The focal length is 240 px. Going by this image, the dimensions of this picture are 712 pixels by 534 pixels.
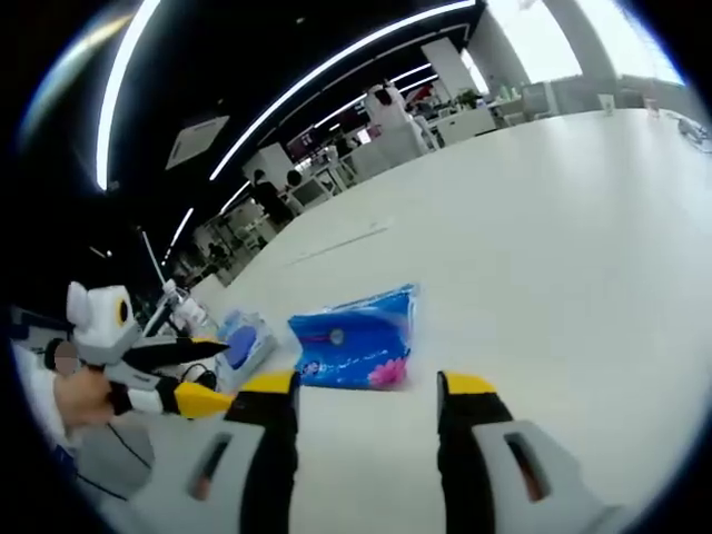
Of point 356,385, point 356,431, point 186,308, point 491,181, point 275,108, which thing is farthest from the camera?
point 275,108

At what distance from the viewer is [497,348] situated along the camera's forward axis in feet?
0.461

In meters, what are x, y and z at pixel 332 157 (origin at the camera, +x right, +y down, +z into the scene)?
(-0.581, -1.912, 3.588)

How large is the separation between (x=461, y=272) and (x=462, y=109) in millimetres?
3452

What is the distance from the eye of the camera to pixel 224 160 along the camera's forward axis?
3.923 metres

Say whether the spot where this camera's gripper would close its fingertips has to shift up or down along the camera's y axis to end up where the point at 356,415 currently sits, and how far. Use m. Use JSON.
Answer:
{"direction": "down", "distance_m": 0.058}

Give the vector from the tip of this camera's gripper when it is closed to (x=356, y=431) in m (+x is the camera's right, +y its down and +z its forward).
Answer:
(-0.019, 0.065, 0.017)

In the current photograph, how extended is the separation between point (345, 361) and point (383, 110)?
97.41 inches

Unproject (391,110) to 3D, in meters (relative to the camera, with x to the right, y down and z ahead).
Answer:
(0.250, -1.629, 1.964)

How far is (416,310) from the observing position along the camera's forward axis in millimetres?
218

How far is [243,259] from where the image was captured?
16.407 ft

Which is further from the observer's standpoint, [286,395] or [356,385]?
[356,385]

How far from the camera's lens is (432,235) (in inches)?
12.35

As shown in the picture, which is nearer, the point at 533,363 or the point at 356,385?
the point at 533,363

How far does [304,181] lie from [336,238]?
8.431 ft

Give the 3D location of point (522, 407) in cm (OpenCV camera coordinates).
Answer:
(9.3, 8.2, 9.8)

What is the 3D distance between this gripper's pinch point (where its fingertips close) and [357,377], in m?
0.065

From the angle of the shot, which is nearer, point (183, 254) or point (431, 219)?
point (431, 219)

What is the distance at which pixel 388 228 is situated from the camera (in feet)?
1.353

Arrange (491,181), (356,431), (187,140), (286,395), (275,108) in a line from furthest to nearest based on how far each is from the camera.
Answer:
(275,108) → (187,140) → (491,181) → (356,431) → (286,395)

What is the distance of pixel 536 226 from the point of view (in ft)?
0.681

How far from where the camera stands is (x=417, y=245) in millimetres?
313

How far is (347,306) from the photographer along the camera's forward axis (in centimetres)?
28.6

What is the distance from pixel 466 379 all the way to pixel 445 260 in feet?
0.589

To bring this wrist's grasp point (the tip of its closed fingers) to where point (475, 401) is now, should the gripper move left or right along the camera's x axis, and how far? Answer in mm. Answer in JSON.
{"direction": "right", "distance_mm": 31}

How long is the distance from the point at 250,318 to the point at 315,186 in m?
2.740

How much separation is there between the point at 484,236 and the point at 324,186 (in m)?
2.867
